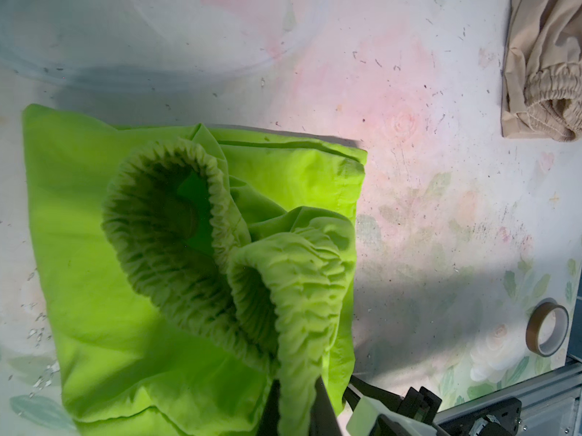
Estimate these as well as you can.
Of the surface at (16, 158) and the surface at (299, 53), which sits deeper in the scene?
The surface at (299, 53).
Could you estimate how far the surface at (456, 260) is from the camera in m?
Approximately 0.356 m.
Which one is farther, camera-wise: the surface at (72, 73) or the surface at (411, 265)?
The surface at (411, 265).
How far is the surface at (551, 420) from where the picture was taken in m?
Approximately 0.470 m.
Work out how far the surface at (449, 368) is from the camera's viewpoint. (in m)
Approximately 0.377 m.
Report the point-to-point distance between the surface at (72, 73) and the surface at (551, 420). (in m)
Approximately 0.913 m.
